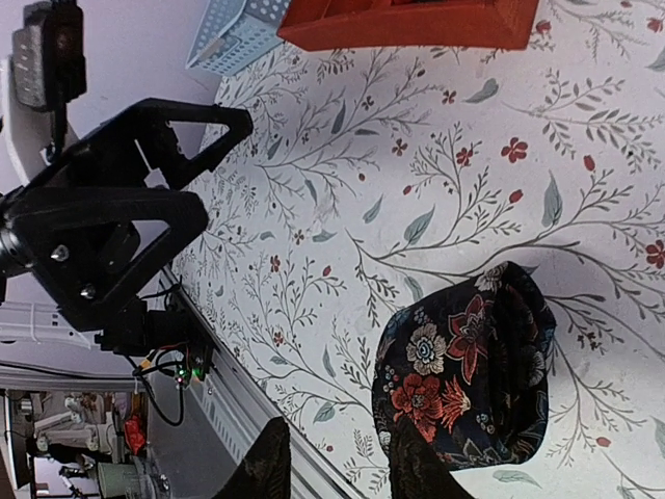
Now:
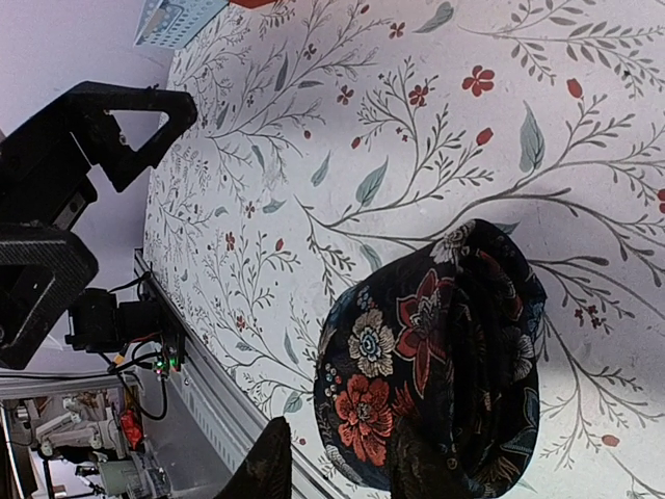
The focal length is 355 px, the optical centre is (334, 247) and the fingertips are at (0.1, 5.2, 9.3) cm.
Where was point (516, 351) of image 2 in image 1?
[531, 364]
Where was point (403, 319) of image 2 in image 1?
[454, 330]
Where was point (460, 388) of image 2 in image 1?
[492, 386]
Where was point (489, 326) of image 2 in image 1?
[511, 345]
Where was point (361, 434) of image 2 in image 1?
[414, 418]
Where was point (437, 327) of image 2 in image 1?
[483, 334]
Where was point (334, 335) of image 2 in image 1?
[393, 343]
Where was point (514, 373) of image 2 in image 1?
[529, 380]
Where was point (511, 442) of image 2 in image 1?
[527, 430]
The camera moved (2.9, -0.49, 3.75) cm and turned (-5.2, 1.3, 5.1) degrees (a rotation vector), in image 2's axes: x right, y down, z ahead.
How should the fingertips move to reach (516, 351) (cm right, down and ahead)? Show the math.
Same point in image 1: (531, 364)
Lens distortion: too large to triangulate
Depth: about 11.4 cm
Right of the camera: about 6.6 cm
Down from the camera: about 3.8 cm
From the fingertips = (right, down, depth) - fingertips = (6.6, 3.8, 11.4) - (0.1, 5.2, 9.3) = (6.5, -1.4, 2.1) cm
Between the fingers? no
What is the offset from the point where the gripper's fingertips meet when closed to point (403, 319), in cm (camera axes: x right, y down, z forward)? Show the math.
Same point in image 1: (454, 330)
Lens distortion: too large to triangulate
Depth: about 10.9 cm
Right of the camera = (x - centre x) * depth / focal length = (403 - 334) * 10.9 / 355 = 2.1 cm
Down from the camera = (y - centre y) * depth / focal length = (319 - 247) * 10.9 / 355 = 2.2 cm
From the fingertips = (right, down, depth) - fingertips = (2.1, 2.2, 10.9) - (0.1, 5.2, 9.3) = (2.0, -3.0, 1.6) cm
Between the fingers? no
